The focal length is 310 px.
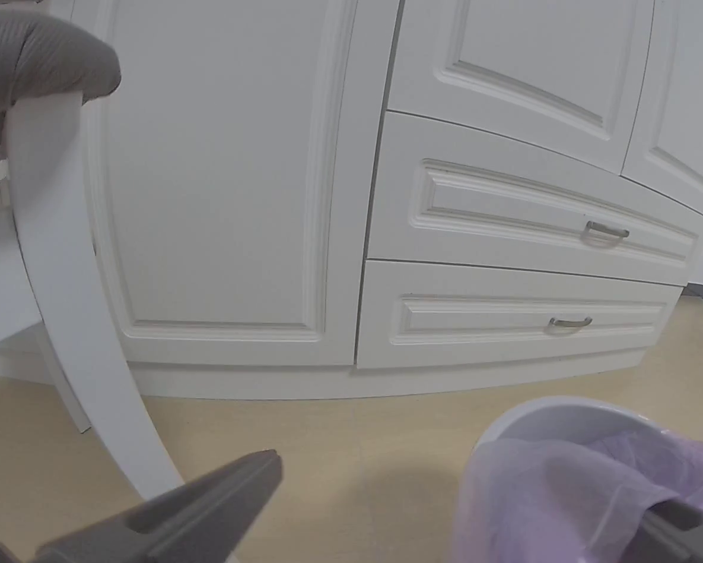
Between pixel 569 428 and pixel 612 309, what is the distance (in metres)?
0.452

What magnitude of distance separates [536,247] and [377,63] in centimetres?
33.6

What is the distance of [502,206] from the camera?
0.383 m

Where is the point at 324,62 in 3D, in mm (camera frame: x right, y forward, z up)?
(-38, 303, 238)

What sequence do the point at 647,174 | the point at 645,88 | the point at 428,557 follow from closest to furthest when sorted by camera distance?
1. the point at 428,557
2. the point at 645,88
3. the point at 647,174

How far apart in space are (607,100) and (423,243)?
1.188 ft

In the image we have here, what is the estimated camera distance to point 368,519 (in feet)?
1.058

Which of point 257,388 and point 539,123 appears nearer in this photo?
point 539,123

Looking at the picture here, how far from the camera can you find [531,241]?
40.8cm

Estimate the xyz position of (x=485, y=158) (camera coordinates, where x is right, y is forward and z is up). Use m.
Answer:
(0.165, 0.355, 0.161)

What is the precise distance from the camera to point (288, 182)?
0.357m

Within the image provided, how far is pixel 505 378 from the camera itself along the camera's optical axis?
54.1 cm

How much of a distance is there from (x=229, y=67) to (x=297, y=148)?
0.119 meters

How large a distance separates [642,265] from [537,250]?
295 millimetres

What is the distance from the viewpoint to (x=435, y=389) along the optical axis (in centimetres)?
53.2

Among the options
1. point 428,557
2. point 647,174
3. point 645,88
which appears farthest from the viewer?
point 647,174

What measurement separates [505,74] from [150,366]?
65.4 centimetres

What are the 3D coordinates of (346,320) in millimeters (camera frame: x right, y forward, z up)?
(-8, 442, -55)

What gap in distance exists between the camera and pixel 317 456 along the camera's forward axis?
0.411m

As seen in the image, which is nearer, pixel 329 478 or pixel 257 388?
pixel 329 478

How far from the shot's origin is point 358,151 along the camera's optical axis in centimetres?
34.7

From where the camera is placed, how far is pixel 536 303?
1.516ft

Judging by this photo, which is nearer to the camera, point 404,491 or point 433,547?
point 433,547
